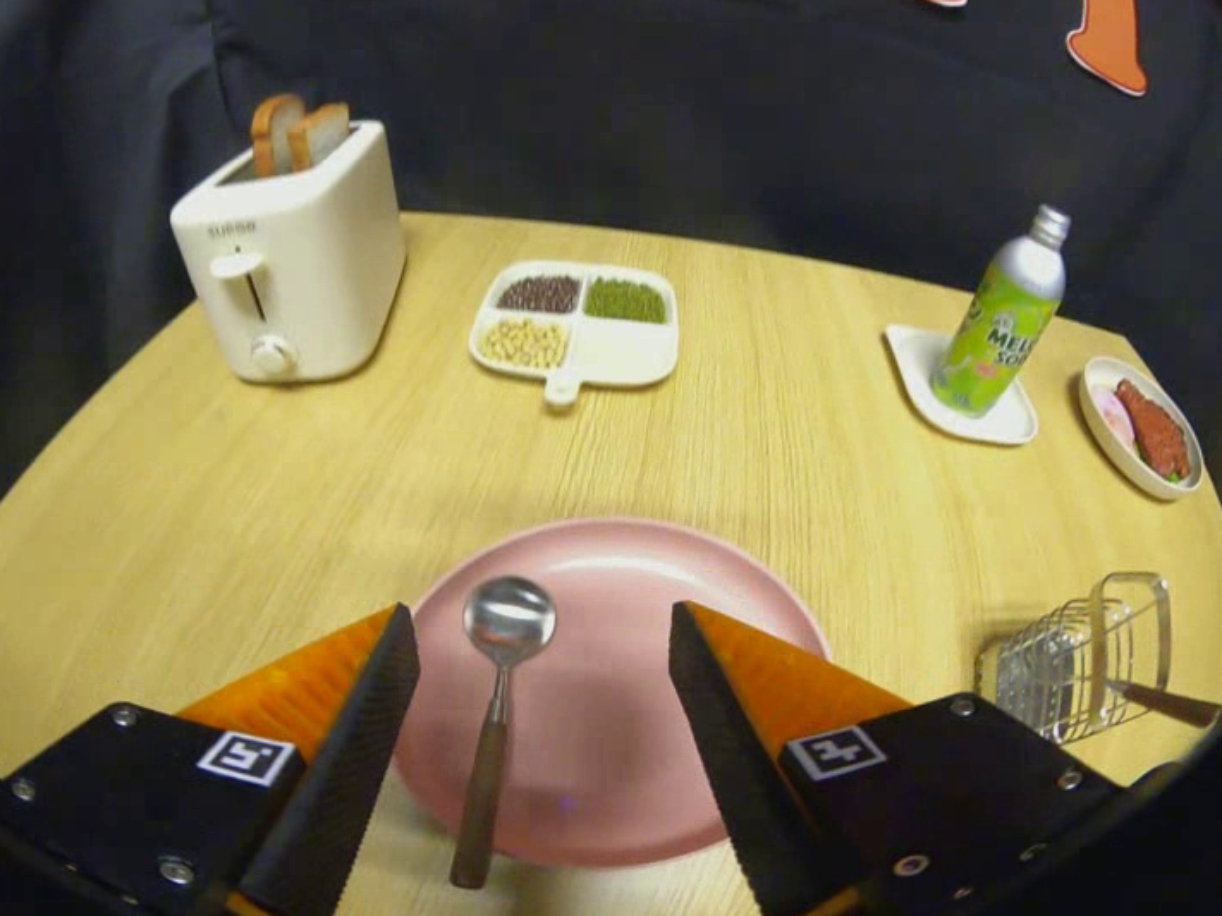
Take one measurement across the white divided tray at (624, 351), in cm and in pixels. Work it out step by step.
Real span ≈ 16.1 cm
Opposite edges: (470, 330), (678, 340)
Span in the image = √((678 - 470)² + (340 - 330)²) = 208 px
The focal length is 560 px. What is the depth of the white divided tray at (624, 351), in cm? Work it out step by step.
Depth = focal length × real span / span in the image = 560 × 16.1 / 208 = 43.3 cm
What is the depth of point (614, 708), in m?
0.218
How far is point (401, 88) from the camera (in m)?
0.635
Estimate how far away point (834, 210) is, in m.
0.578
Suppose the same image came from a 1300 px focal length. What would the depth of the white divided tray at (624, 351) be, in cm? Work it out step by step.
Depth = focal length × real span / span in the image = 1300 × 16.1 / 208 = 100.6 cm
